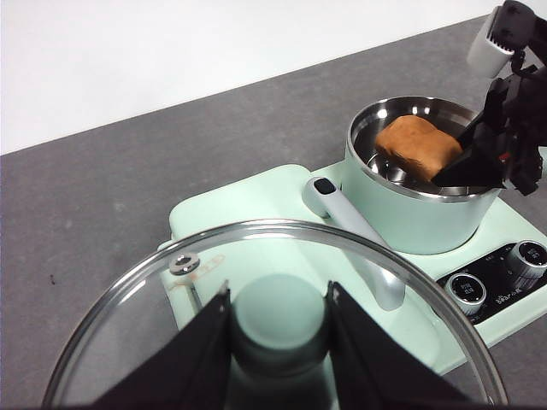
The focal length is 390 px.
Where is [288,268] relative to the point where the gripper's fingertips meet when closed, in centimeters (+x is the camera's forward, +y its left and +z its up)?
(8.5, -0.4, -0.4)

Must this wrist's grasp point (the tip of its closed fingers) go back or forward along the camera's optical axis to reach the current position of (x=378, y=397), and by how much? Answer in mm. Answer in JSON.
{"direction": "back", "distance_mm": 51}

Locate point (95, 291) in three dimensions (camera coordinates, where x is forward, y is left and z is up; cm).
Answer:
(44.3, 20.9, -9.8)

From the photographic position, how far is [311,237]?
0.193 m

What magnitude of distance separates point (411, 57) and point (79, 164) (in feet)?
2.116

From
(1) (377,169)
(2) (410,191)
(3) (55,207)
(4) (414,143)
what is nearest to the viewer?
(2) (410,191)

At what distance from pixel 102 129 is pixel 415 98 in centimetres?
50.0

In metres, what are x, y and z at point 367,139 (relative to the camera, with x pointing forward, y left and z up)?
(0.431, -0.097, 0.073)

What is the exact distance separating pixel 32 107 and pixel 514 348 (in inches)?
27.60

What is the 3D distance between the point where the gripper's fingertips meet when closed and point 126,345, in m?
0.080

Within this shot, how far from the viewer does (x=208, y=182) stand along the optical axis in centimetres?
55.7

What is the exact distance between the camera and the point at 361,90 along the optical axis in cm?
70.7

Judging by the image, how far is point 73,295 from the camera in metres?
0.441

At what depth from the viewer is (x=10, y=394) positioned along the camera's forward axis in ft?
1.203

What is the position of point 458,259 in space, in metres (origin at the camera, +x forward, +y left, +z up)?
(0.393, -0.180, -0.054)

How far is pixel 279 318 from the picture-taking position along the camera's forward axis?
10.8 cm

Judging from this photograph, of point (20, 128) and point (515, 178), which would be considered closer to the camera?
point (515, 178)

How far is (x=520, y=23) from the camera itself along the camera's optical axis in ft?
0.869

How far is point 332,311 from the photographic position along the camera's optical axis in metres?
0.104

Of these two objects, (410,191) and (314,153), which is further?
(314,153)

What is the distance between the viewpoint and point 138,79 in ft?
2.079

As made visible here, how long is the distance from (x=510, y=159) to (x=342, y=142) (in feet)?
1.083

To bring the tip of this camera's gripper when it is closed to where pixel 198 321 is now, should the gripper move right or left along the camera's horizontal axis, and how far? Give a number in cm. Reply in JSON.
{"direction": "left", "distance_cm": 2.1}

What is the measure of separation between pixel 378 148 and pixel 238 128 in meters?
0.283

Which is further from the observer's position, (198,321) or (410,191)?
(410,191)

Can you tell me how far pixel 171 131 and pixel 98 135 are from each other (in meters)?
0.119

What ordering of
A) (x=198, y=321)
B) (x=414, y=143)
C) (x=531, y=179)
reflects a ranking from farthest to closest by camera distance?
1. (x=414, y=143)
2. (x=531, y=179)
3. (x=198, y=321)
